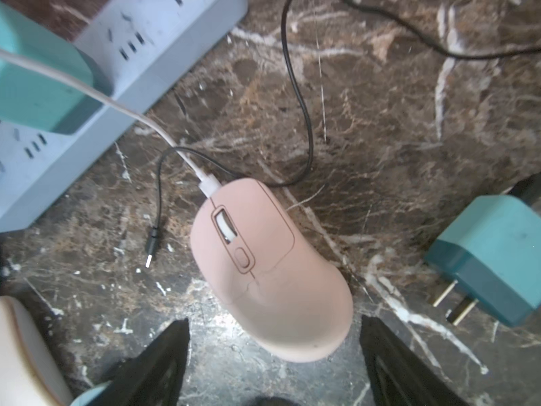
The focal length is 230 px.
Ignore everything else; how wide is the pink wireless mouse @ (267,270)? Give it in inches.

Maybe 2.0 inches.

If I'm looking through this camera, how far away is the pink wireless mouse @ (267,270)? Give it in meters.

Roughly 0.111 meters.

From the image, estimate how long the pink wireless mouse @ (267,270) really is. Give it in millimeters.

101 millimeters or so.

